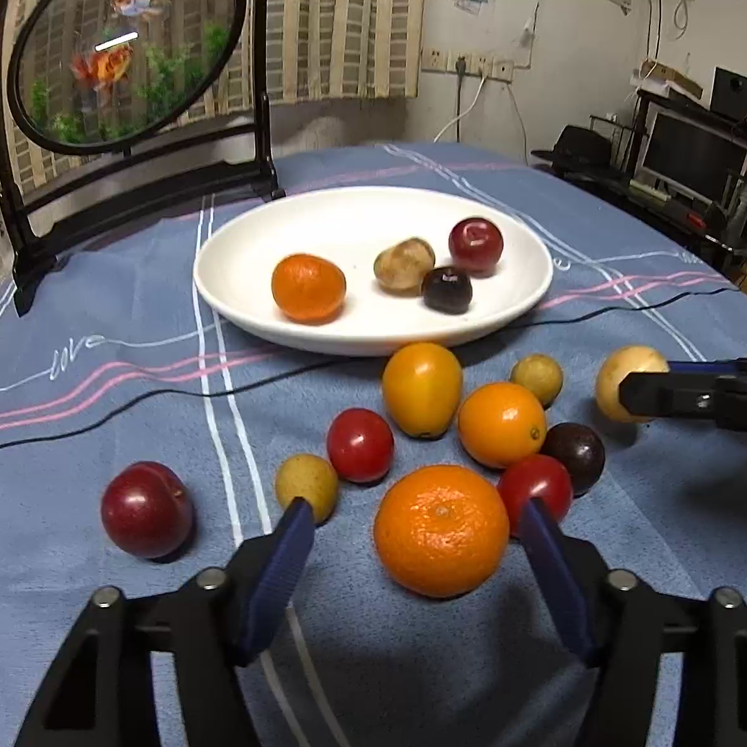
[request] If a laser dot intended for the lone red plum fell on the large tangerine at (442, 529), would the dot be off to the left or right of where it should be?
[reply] right
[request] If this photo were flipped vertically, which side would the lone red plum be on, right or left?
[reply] left
